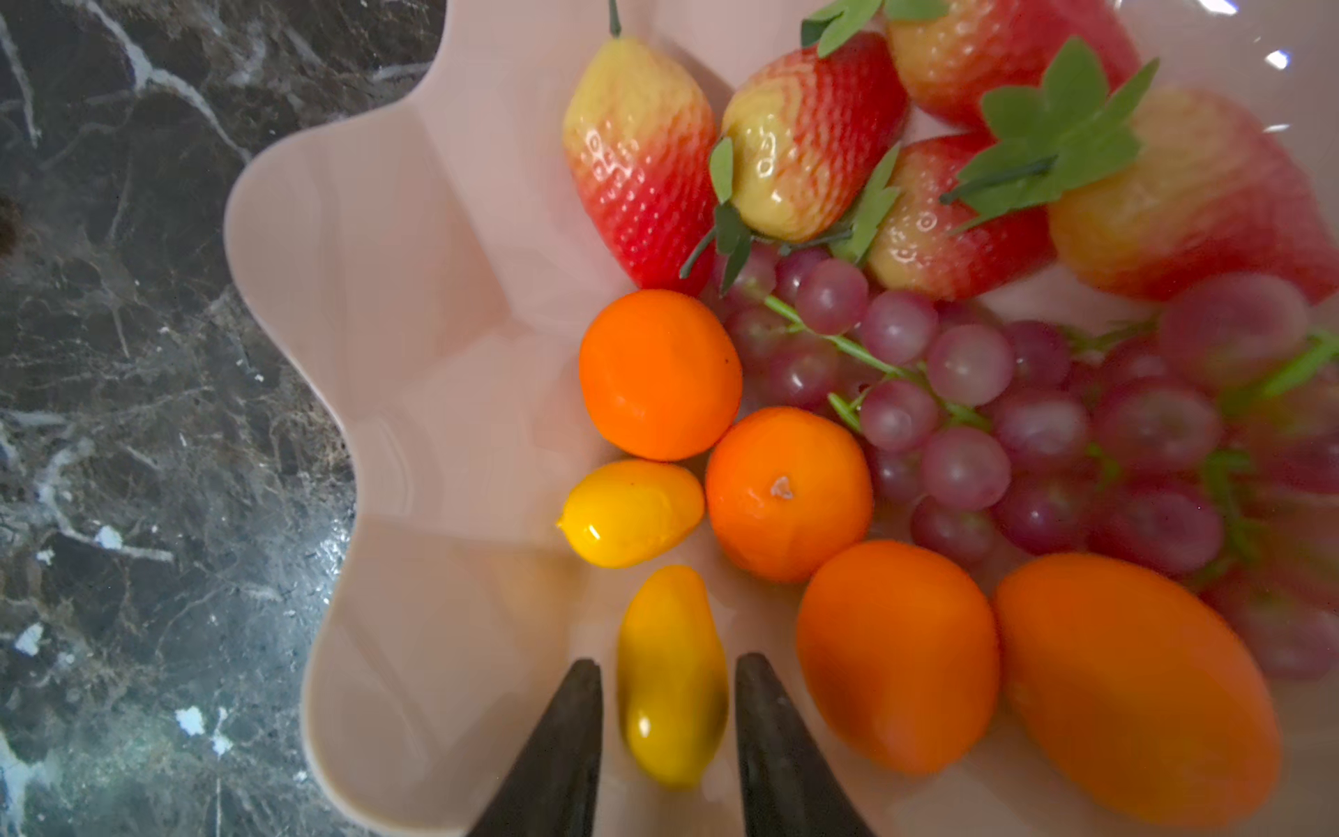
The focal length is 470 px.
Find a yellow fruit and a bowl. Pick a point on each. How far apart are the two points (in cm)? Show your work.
Yellow fruit: at (671, 677), depth ≈ 8.8 cm
Bowl: at (406, 304), depth ≈ 10.9 cm
Difference in the image plane ≈ 9.3 cm
Depth difference = 10.9 - 8.8 = 2.1 cm
Total distance = sqrt(difference in the image plane^2 + depth difference^2) = sqrt(9.3^2 + 2.1^2) = 9.5 cm
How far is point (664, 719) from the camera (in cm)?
8.5
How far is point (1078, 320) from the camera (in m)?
0.116
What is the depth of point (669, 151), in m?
0.110
